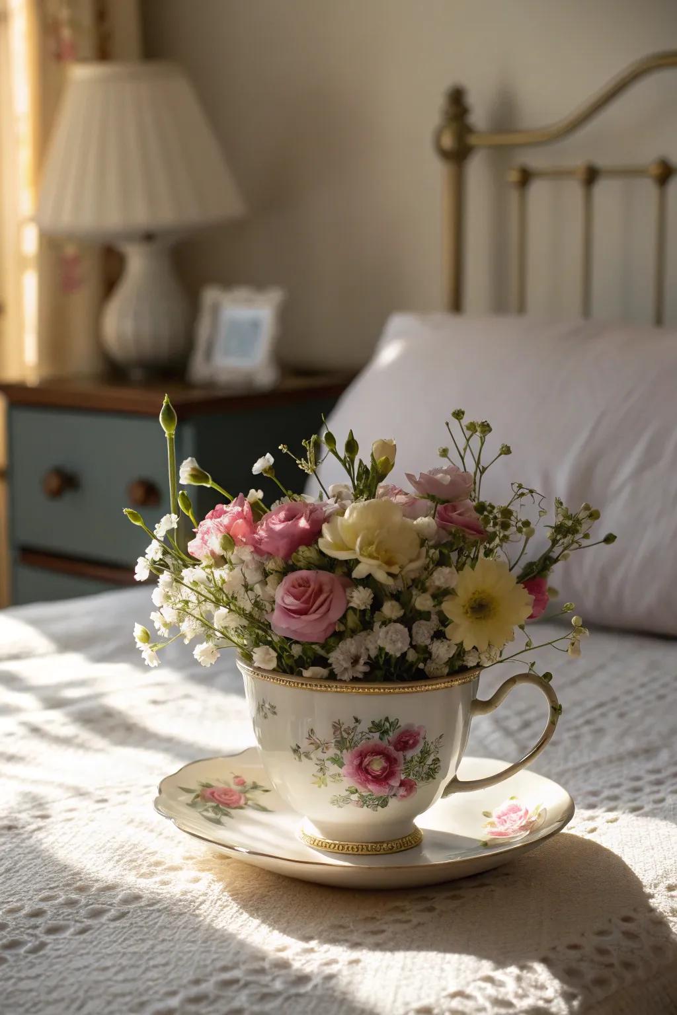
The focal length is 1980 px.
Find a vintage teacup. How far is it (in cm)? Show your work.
Position in the image: (371, 751)
Edge pixels: (262, 760), (551, 736)
Apparent size = √((551 − 262)² + (760 − 736)²) = 290 px
Actual size ≈ 9.9 cm
Distance from the camera = focal length × actual size / apparent size = 1980 × 9.9 / 290 = 67.6 cm
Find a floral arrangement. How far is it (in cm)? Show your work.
Position in the image: (361, 563)
Edge pixels: (138, 571), (613, 539)
Apparent size = √((613 − 138)² + (571 − 539)²) = 476 px
Actual size ≈ 16.0 cm
Distance from the camera = focal length × actual size / apparent size = 1980 × 16.0 / 476 = 66.6 cm
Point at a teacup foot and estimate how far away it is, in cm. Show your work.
Position in the image: (362, 846)
Edge pixels: (301, 840), (419, 844)
Apparent size = √((419 − 301)² + (844 − 840)²) = 118 px
Actual size ≈ 4.1 cm
Distance from the camera = focal length × actual size / apparent size = 1980 × 4.1 / 118 = 68.8 cm
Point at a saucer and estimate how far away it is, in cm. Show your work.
Position in the image: (445, 827)
Edge pixels: (155, 808), (560, 829)
Apparent size = √((560 − 155)² + (829 − 808)²) = 406 px
Actual size ≈ 14.4 cm
Distance from the camera = focal length × actual size / apparent size = 1980 × 14.4 / 406 = 70.2 cm
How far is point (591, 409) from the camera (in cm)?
106.1
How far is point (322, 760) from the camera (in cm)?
67.2
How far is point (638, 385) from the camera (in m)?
1.056
